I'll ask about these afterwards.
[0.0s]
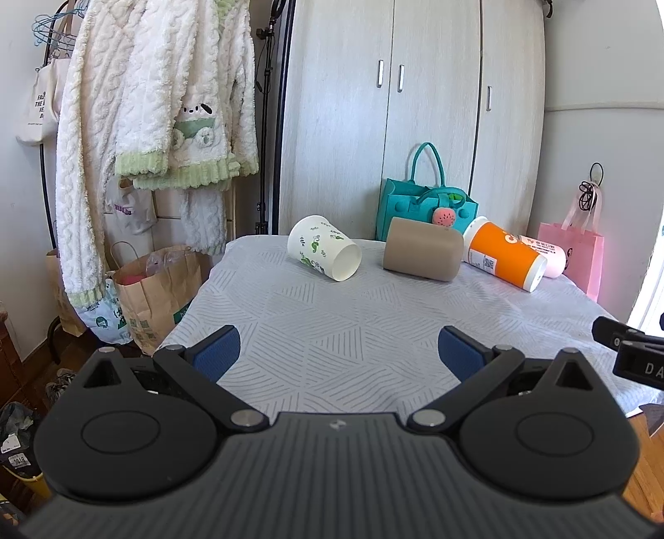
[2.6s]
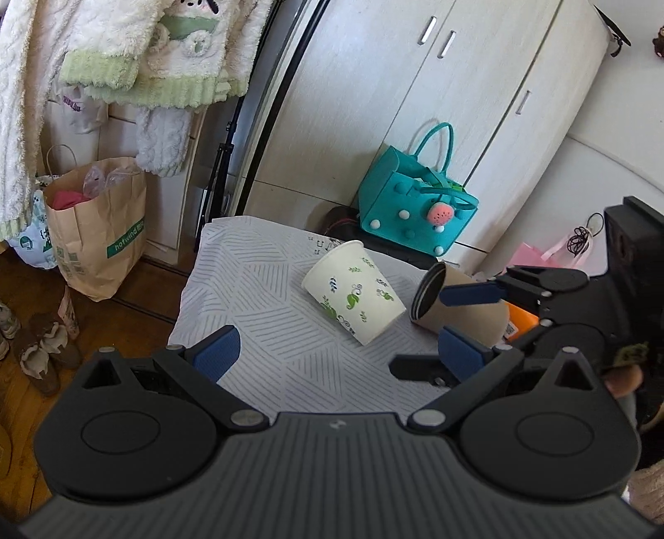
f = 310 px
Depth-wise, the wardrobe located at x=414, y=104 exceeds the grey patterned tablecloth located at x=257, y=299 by 52.1cm.
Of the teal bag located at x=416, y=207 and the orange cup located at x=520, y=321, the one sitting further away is the teal bag.
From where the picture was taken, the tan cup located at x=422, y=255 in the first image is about 39.6cm away.
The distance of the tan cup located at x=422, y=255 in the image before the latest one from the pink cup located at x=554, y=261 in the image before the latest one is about 27.2cm.
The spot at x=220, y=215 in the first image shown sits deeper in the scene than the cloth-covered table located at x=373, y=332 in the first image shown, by 70.8cm.
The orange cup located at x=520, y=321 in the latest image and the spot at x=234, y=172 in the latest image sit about 102.6cm from each other.
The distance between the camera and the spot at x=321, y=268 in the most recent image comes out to 26.8cm.
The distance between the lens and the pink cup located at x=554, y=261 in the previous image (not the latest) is 44.3cm.
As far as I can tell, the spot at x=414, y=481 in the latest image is 3.9cm from the camera.
